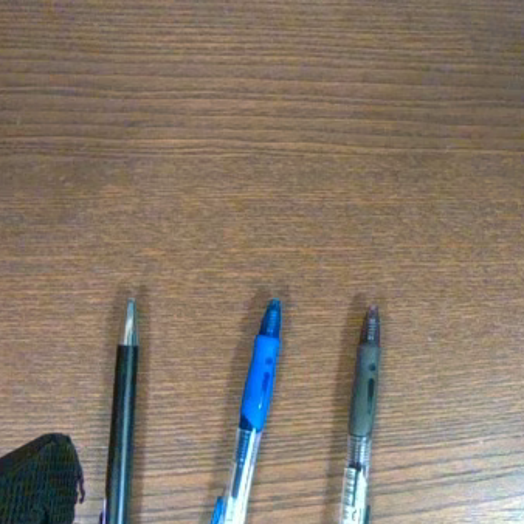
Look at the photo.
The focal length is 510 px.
Shifting the blue pen at (231, 503) onto where the black pen at (113, 520) is means going, along the camera's axes, 49 millimeters to the left, 5 millimeters down and 6 millimeters back.
The sideways direction that takes the gripper away from the grey pen at (355, 513) is left.
